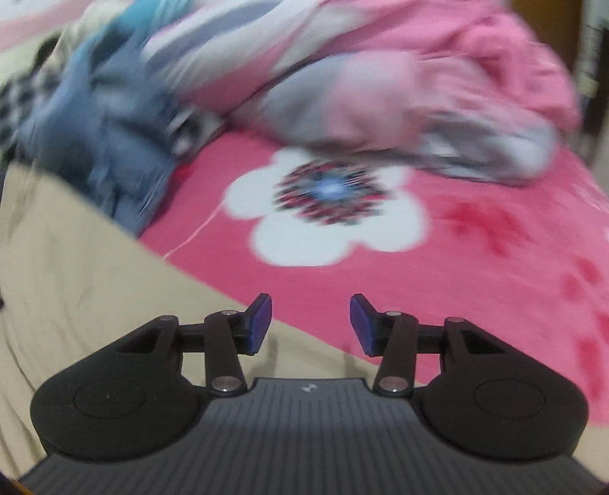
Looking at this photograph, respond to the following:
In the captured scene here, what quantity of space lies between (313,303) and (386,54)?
0.342 meters

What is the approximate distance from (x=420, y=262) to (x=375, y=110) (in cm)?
20.8

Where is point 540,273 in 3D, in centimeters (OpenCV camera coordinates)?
(25.1, 4.0, 23.2)

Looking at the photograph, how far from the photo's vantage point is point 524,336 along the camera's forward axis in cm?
18.7

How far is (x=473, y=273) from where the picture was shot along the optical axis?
241 millimetres

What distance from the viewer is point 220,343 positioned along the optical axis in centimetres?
7.7

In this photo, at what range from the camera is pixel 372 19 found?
1.248ft

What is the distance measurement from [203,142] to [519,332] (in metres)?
0.496

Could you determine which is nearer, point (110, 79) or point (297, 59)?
point (110, 79)

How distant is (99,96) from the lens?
0.276 m

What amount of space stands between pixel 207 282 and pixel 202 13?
463mm

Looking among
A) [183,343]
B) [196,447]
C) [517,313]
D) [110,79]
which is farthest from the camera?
[110,79]

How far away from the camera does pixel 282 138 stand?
0.433 meters

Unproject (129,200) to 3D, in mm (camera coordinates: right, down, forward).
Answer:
(-224, -46, 310)

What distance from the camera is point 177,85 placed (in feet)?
1.278

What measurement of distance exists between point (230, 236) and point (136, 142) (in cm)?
19.2

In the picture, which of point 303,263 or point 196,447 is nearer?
point 196,447

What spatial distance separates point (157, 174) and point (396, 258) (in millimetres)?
295

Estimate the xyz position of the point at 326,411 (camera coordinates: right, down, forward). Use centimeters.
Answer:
(0.4, 3.5, 5.0)

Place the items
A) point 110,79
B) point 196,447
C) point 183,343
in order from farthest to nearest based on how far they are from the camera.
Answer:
1. point 110,79
2. point 183,343
3. point 196,447

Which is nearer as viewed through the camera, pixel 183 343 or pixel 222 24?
pixel 183 343

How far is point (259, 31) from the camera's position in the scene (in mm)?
350

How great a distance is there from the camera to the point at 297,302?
227 millimetres
